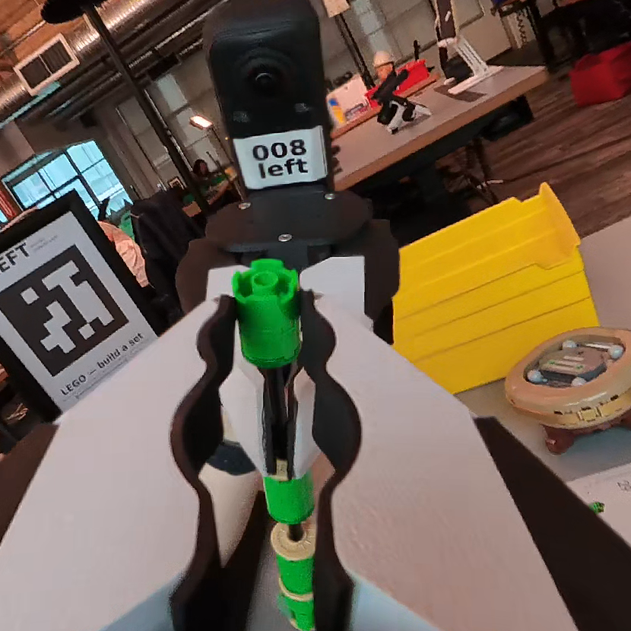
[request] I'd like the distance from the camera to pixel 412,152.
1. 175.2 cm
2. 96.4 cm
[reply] 1
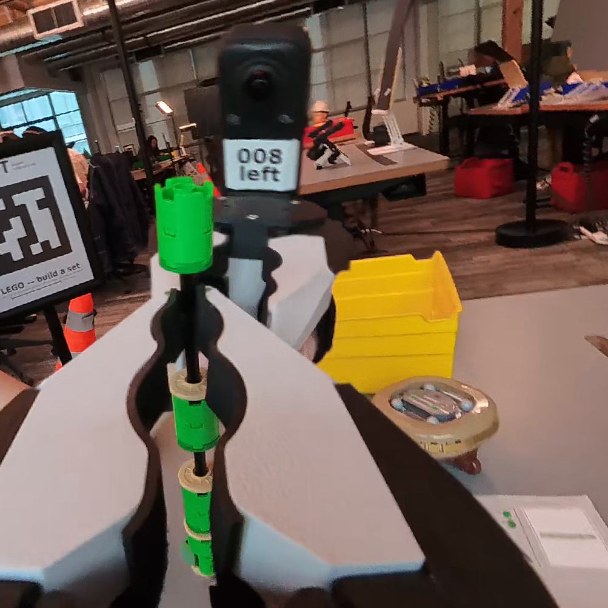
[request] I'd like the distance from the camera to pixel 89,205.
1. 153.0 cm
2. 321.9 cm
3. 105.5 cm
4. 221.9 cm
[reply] 2
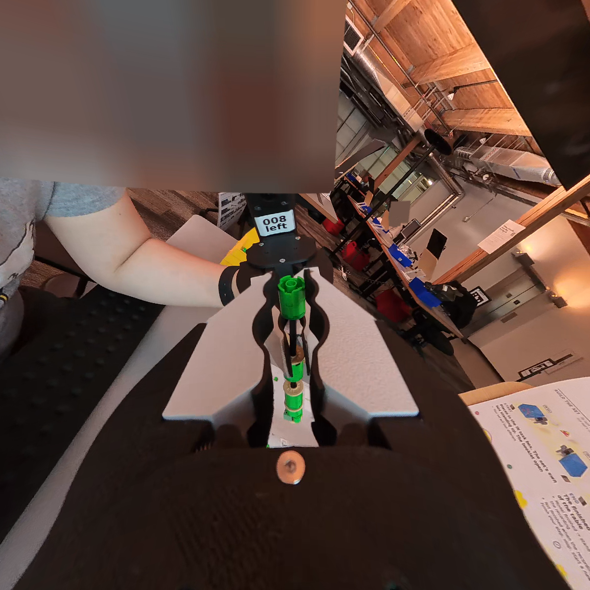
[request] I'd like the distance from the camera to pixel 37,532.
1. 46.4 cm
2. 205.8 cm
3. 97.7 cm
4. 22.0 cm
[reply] 4
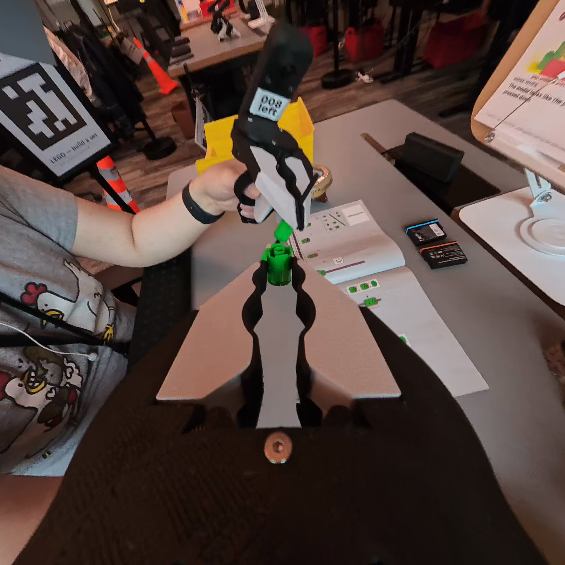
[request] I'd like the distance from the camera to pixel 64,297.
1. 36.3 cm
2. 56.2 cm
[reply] 1
